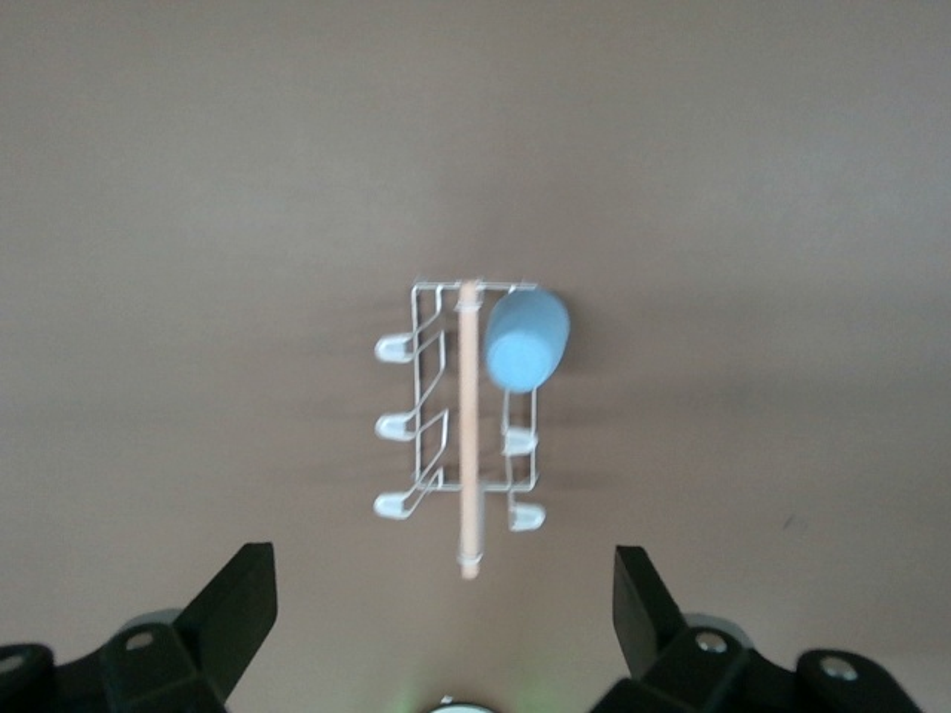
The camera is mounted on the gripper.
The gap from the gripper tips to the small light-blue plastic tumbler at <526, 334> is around 12.3 inches.
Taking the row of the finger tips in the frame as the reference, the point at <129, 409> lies above it.
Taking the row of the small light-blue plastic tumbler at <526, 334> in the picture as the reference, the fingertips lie below it.
